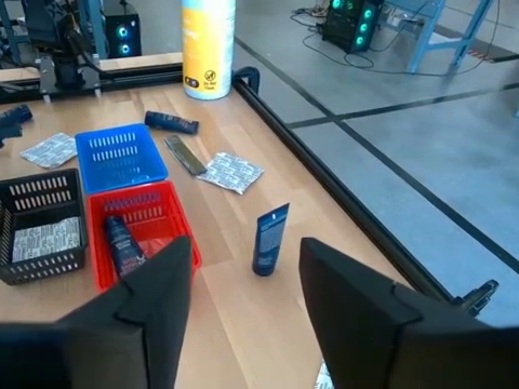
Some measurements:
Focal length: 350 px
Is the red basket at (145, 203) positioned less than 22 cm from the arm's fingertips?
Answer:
no
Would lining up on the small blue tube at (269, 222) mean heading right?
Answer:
yes
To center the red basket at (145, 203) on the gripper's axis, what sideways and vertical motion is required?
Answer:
left: 11.0 cm, down: 12.9 cm
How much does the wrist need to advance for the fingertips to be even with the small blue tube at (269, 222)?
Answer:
25.1 cm
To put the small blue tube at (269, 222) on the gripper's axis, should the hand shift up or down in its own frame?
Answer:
down
